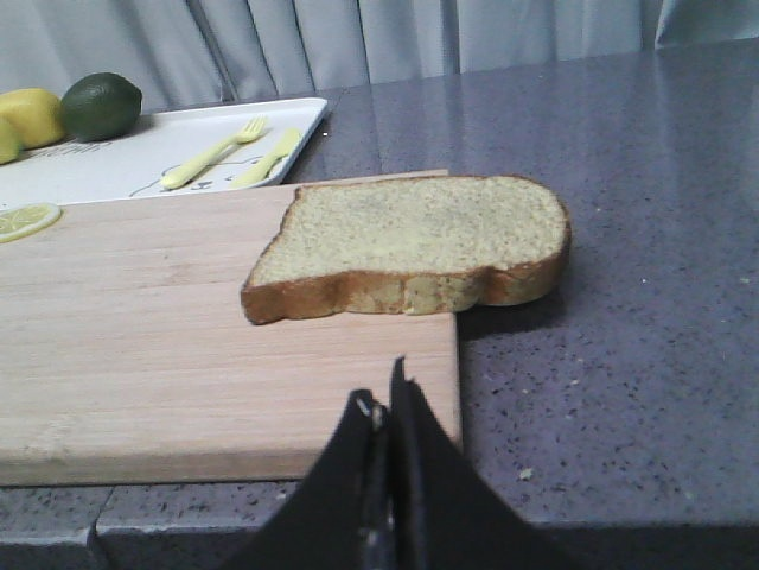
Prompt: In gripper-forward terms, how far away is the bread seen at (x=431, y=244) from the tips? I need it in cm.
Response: 15.3 cm

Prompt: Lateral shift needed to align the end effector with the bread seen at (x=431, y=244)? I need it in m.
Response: 0.023 m right

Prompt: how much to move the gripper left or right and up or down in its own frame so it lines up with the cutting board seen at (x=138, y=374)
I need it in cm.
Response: 9.8 cm left; 5.0 cm down

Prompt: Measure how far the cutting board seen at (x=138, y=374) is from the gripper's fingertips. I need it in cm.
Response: 15.4 cm

